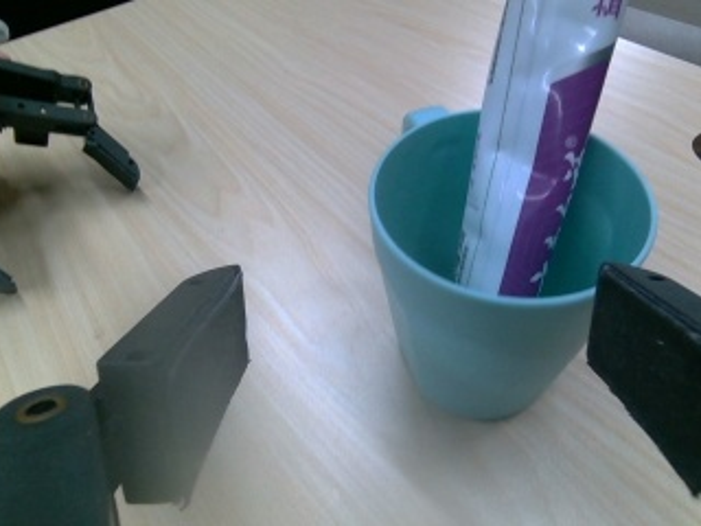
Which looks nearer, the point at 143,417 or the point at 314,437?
the point at 143,417

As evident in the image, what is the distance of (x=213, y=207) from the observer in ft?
1.003

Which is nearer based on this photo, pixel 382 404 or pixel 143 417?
pixel 143 417

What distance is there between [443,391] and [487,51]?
0.324 metres

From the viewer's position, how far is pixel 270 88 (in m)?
0.391

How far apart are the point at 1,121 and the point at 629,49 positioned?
1.495ft

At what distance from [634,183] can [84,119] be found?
0.304m

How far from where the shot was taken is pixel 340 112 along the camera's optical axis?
1.179 feet

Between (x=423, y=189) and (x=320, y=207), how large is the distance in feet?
0.392

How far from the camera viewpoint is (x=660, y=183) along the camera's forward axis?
0.281m

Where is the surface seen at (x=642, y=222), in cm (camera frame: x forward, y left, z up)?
(14.2, -9.1, 1.3)

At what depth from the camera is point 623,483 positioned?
179 mm

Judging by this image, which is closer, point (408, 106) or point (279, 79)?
point (408, 106)

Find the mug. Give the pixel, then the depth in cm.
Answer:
[483, 356], 14.8 cm

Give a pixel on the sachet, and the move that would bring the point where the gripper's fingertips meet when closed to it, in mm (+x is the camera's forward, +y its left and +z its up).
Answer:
(542,143), offset (36, -46, 44)

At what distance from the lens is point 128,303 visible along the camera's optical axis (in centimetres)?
26.3

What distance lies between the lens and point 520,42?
0.144m

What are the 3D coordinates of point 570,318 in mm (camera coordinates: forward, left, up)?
(127, -60, -15)

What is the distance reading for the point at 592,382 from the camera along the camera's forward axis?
205mm
